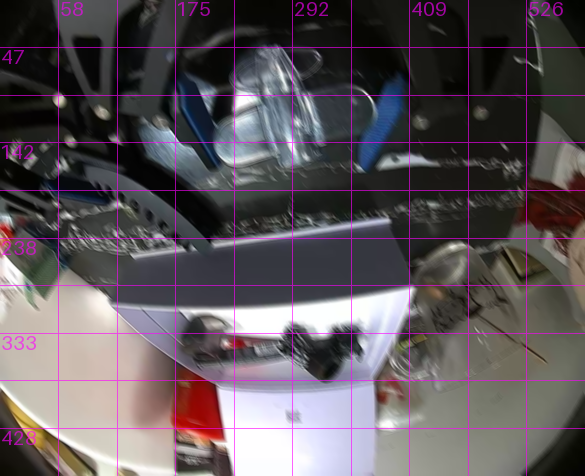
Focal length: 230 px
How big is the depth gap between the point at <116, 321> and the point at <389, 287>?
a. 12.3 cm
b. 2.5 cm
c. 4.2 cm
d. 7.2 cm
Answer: a
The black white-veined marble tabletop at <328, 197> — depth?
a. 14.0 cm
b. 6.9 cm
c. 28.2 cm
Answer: a
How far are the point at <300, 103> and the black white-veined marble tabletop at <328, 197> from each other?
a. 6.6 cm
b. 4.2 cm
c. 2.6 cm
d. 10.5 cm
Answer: a
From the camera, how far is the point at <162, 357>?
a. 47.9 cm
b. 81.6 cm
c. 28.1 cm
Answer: c
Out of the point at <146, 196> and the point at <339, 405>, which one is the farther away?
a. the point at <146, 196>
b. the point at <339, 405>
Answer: b
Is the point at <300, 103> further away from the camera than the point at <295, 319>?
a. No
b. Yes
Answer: a
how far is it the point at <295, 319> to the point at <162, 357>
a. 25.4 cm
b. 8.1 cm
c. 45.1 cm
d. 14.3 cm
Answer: a
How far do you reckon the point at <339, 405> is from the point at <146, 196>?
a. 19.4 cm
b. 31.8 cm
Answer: b
